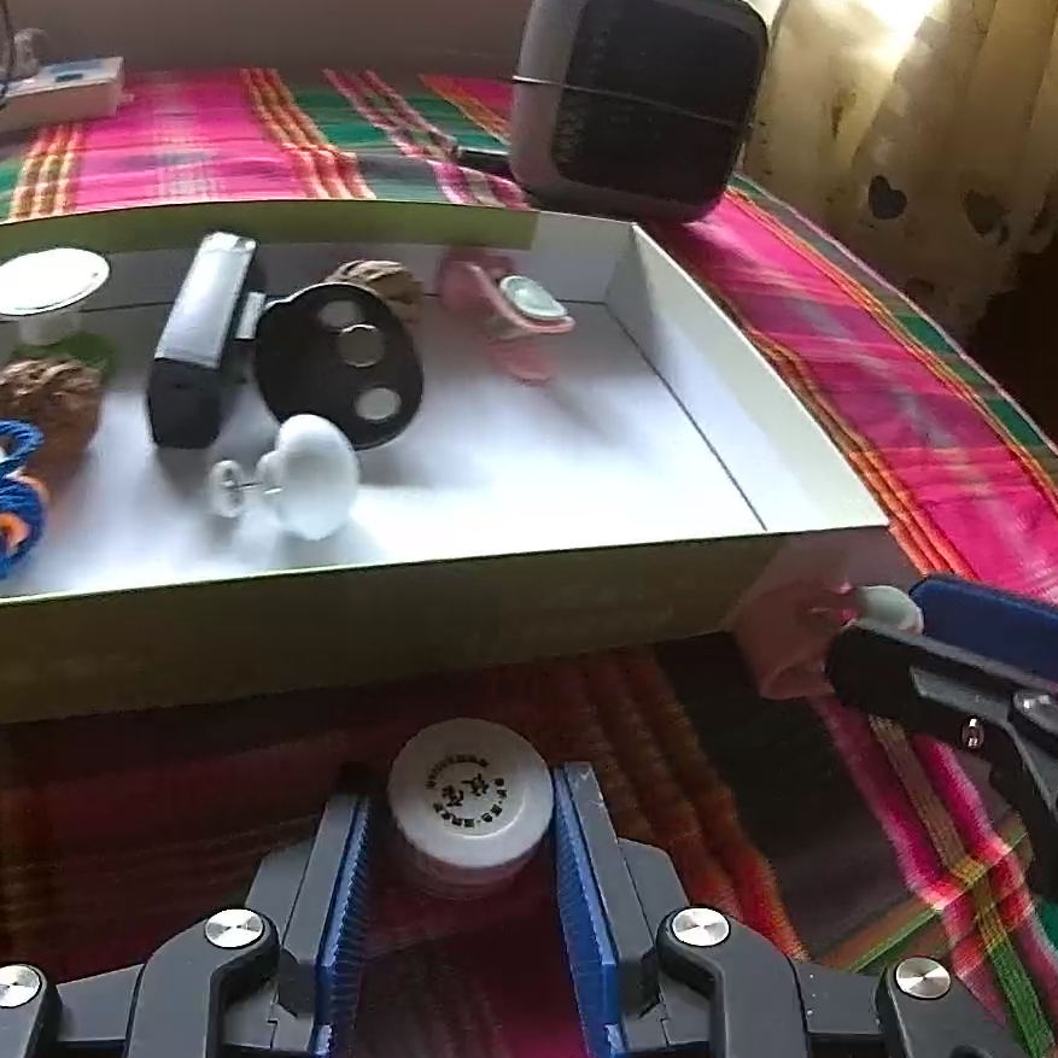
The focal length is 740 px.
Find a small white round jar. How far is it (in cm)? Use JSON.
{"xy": [471, 794], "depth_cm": 11.3}
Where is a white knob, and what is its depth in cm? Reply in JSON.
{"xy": [314, 474], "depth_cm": 14.6}
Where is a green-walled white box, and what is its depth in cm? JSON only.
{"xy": [272, 641], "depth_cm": 12.0}
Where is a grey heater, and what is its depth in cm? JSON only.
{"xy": [633, 86], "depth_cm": 27.2}
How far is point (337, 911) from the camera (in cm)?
8.4
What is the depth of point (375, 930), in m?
0.115
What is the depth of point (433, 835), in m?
0.108
